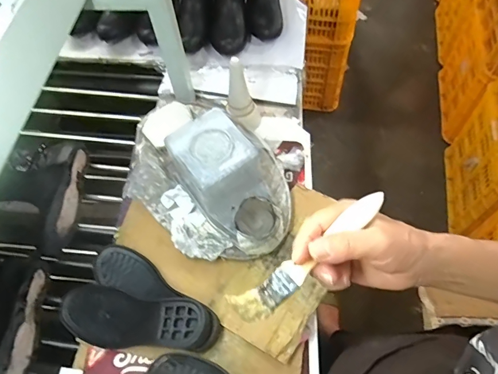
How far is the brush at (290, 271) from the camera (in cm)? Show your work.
Edges: (235, 312), (382, 204)
Actual size parallel to the image plane ~ 14.7 cm
Size in the image = sqrt((382 - 235)**2 + (312 - 204)**2) = 182 px
Focal length ~ 390 px
Depth = focal length * actual size / size in the image = 390 * 14.7 / 182 = 31.5 cm
